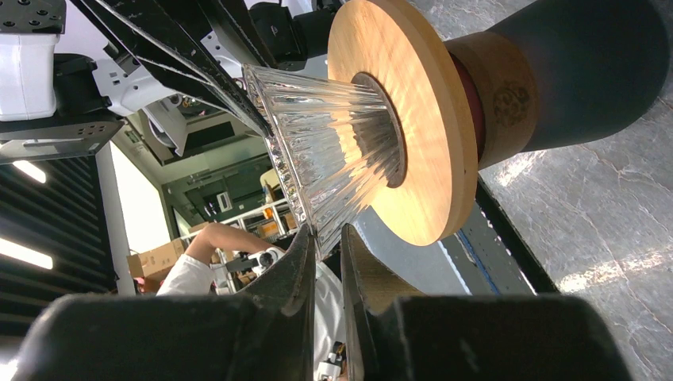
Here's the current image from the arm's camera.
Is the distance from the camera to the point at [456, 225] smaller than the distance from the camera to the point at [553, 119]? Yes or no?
yes

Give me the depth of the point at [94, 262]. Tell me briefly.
About 354.0cm from the camera.

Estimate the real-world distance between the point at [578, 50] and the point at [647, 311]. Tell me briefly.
18.2cm or so.

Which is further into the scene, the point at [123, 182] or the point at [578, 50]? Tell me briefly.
It would be the point at [123, 182].

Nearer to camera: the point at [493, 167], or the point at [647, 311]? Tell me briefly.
The point at [647, 311].

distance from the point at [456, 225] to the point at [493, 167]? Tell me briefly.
roughly 20.8cm

